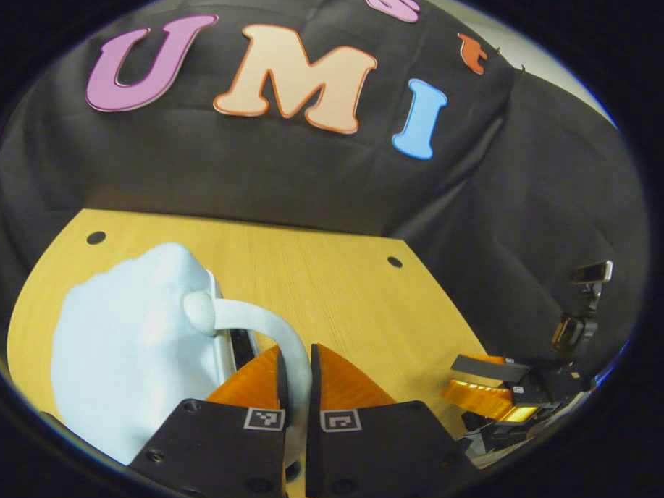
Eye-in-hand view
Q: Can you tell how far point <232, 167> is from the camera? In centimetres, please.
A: I'd say 46.7 centimetres.
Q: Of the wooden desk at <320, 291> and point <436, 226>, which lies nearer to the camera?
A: The wooden desk at <320, 291>, it seems.
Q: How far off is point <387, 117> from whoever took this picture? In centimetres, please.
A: Depth: 50.2 centimetres.
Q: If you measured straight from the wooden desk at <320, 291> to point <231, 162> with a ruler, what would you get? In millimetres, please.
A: Estimated: 386 millimetres.
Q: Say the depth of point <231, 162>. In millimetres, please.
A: Close to 456 millimetres.
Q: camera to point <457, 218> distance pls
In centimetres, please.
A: Around 84.3 centimetres.
